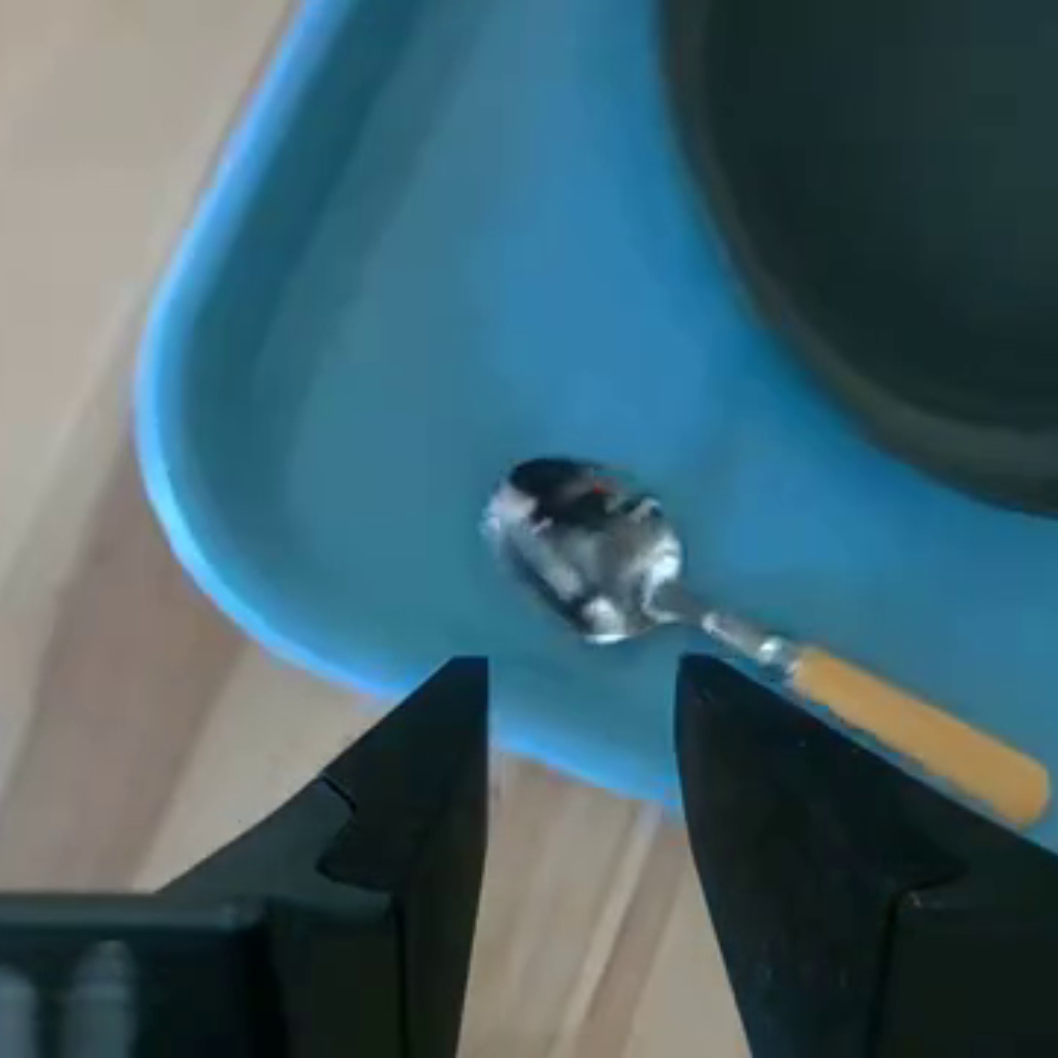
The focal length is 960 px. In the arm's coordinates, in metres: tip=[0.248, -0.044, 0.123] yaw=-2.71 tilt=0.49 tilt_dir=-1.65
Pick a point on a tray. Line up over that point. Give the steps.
Tray: at (451, 307)
Going straight down, the gripper lands at: (412, 651)
Gap right in the picture: about 0.009 m
Gap up in the picture: about 0.089 m
Picture right, in the arm's axes = (cos(yaw), sin(yaw)) = (cos(-2.71), sin(-2.71)) = (-0.908, -0.418)
Picture up, in the arm's axes = (-sin(yaw), cos(yaw)) = (0.418, -0.908)
Move = gap right * picture right + gap up * picture up = 0.009 * (-0.908, -0.418) + 0.089 * (0.418, -0.908) = (0.029, -0.085) m
New position = tip + move = (0.248, -0.044) + (0.029, -0.085) = (0.277, -0.129) m
Length of the move = sqrt(0.029^2 + (-0.085)^2) = 0.090 m
Lined up before the move (within 0.02 m)? 0.090 >= 0.02, so no
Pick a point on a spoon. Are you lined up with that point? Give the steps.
Spoon: at (574, 527)
Going straight down, the gripper lands at: (412, 651)
Gap right in the picture: about 0.037 m
Gap up in the picture: about 0.031 m
Picture right, in the arm's axes = (cos(yaw), sin(yaw)) = (cos(-2.71), sin(-2.71)) = (-0.908, -0.418)
Picture up, in the arm's axes = (-sin(yaw), cos(yaw)) = (0.418, -0.908)
Move = gap right * picture right + gap up * picture up = 0.037 * (-0.908, -0.418) + 0.031 * (0.418, -0.908) = (-0.021, -0.044) m
New position = tip + move = (0.248, -0.044) + (-0.021, -0.044) = (0.227, -0.088) m
Length of the move = sqrt((-0.021)^2 + (-0.044)^2) = 0.049 m
Lined up (within 0.02 m)? 0.049 >= 0.02, so no
